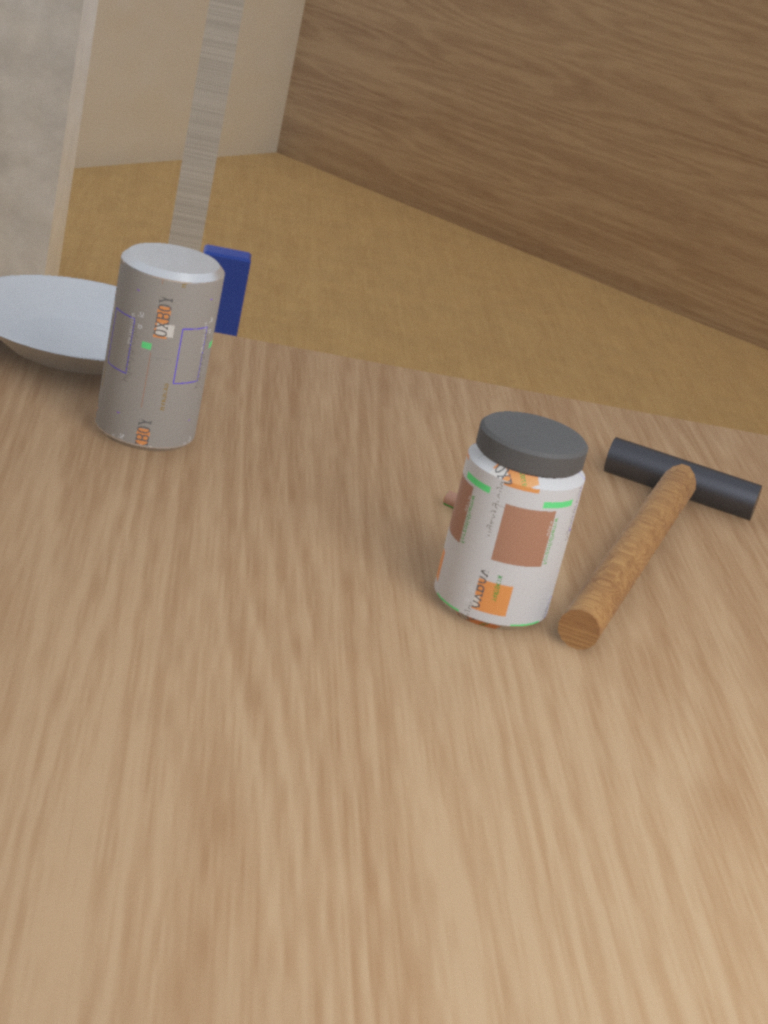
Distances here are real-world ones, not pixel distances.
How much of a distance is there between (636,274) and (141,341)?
10.871 feet

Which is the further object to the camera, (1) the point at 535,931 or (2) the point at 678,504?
(2) the point at 678,504

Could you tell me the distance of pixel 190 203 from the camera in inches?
98.31

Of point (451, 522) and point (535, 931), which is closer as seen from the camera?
point (535, 931)

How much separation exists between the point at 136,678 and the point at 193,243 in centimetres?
169.1

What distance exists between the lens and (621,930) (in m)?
0.793

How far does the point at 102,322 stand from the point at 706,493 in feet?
1.529

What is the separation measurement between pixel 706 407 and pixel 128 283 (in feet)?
8.803

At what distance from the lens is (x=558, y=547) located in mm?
1022

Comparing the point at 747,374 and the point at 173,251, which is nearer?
the point at 173,251

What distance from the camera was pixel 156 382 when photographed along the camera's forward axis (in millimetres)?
1138

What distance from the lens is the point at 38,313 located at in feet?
4.380

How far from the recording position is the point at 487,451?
1003mm

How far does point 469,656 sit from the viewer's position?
0.998 meters

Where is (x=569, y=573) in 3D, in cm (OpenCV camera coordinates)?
(11.7, 3.9, 112.9)

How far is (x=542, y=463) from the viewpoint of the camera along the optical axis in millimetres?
991

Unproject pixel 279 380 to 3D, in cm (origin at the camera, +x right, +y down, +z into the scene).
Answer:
(-7.8, -9.8, 133.3)

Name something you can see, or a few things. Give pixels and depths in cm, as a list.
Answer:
- can (158, 346): 112.8 cm
